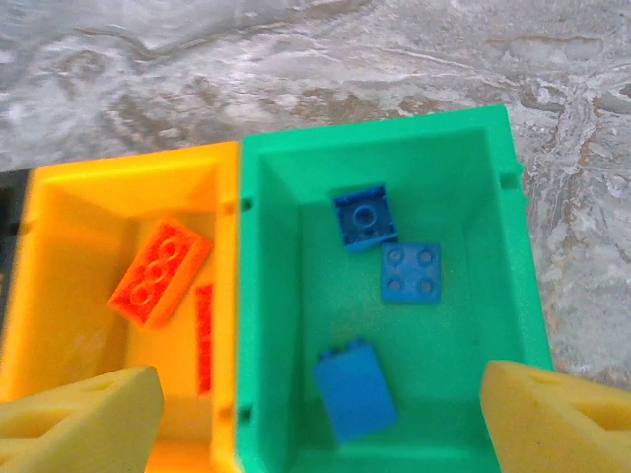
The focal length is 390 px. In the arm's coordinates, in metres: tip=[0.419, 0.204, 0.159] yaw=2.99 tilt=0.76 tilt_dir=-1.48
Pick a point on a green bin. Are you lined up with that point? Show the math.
Green bin: pixel (513, 246)
Where the gripper would land if lowered vertically: (369, 366)
Gap right in the picture: about 0.063 m
Gap up in the picture: about 0.044 m
Picture right, in the arm's axes = (cos(yaw), sin(yaw)) = (cos(2.99), sin(2.99)) = (-0.989, 0.151)
Picture up, in the arm's axes = (-sin(yaw), cos(yaw)) = (-0.151, -0.989)
Move = gap right * picture right + gap up * picture up = 0.063 * (-0.989, 0.151) + 0.044 * (-0.151, -0.989) = (-0.069, -0.034) m
New position = tip + move = (0.419, 0.204) + (-0.069, -0.034) = (0.350, 0.170) m
Distance to move = sqrt((-0.069)^2 + (-0.034)^2) = 0.077 m
Lined up (within 0.02 m)? 0.077 >= 0.02, so no
